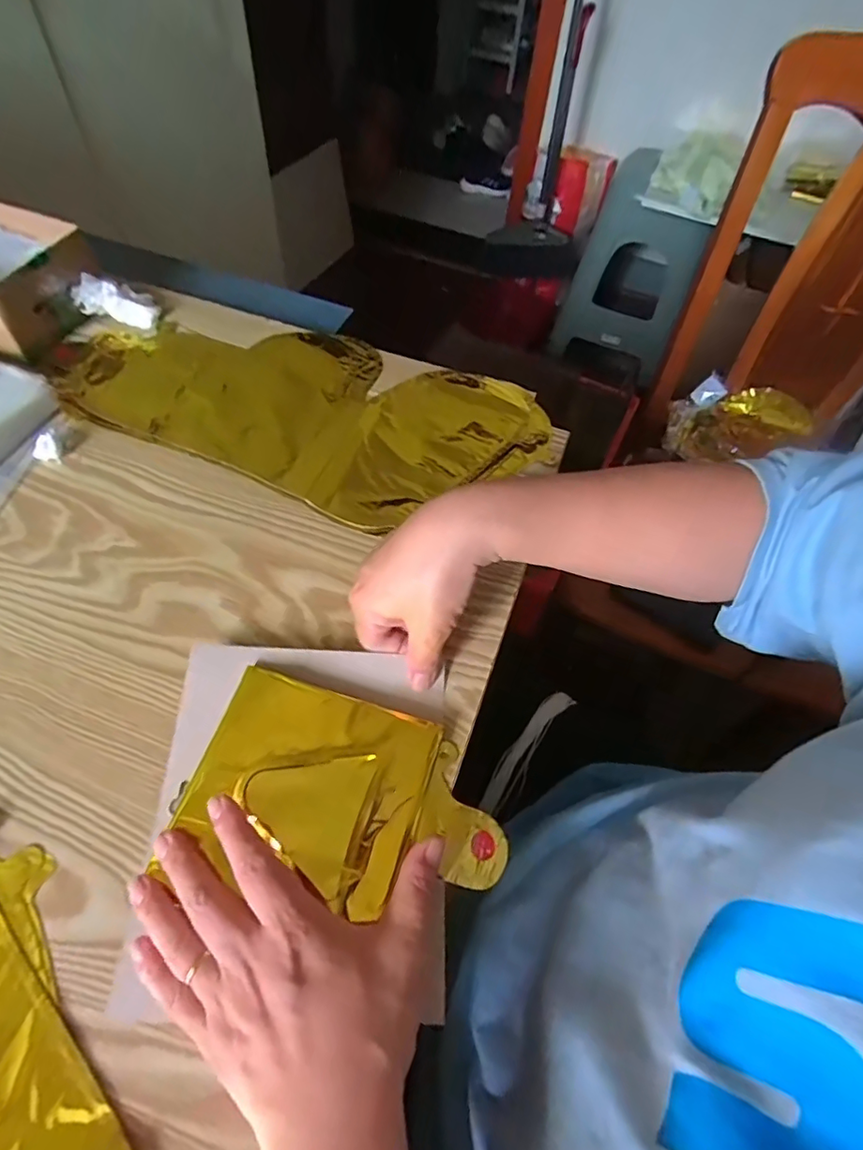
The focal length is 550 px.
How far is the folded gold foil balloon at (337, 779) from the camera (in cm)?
32.1
